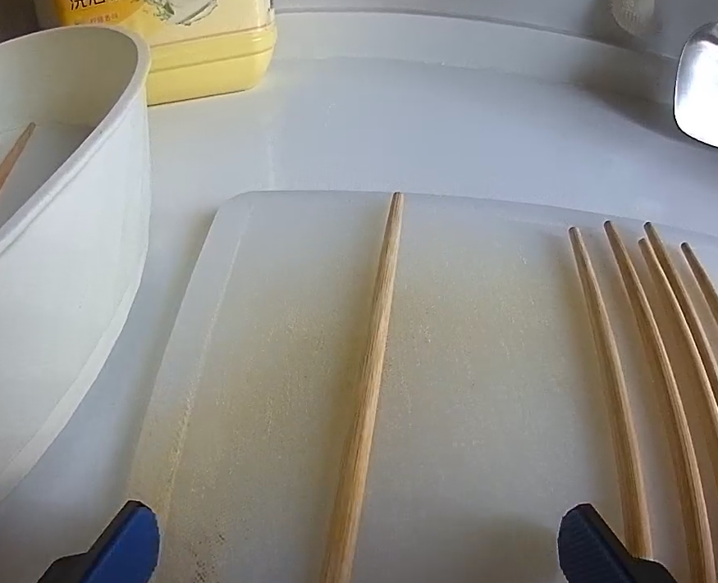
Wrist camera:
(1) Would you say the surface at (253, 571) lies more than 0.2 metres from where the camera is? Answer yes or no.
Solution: No
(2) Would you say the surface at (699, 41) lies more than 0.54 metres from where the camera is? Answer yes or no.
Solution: No
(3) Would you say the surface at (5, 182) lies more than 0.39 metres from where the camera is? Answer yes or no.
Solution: No
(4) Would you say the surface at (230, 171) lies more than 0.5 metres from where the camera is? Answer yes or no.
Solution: No
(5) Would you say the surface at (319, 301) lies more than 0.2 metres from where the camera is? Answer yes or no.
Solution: No
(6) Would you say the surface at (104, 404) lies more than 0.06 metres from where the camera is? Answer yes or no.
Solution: Yes
